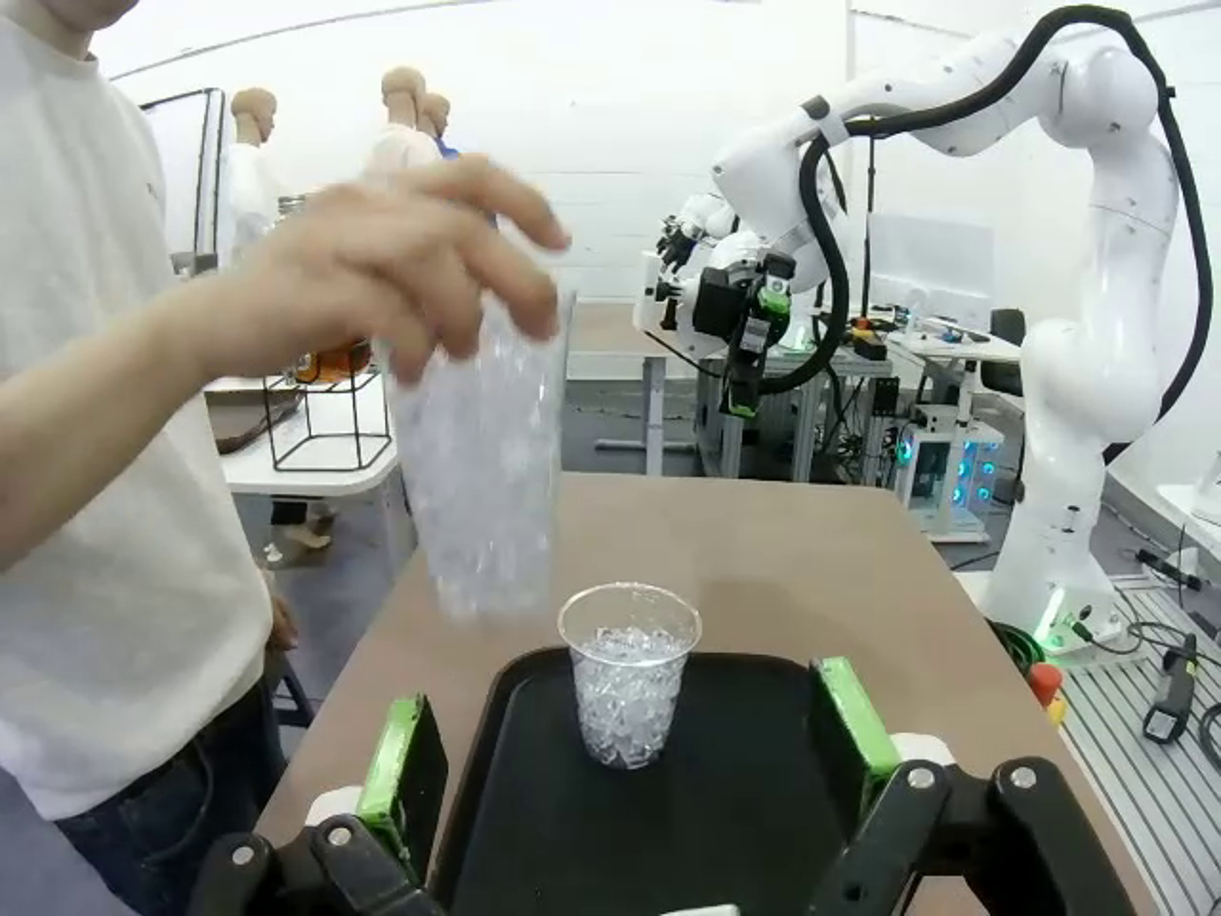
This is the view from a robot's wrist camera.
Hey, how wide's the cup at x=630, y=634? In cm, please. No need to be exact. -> About 7 centimetres across.
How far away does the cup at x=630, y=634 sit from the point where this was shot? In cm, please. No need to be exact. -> Maybe 47 centimetres.
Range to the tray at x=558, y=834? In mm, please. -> About 388 millimetres from the camera.
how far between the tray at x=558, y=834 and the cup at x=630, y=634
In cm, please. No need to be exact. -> I get 15 centimetres.
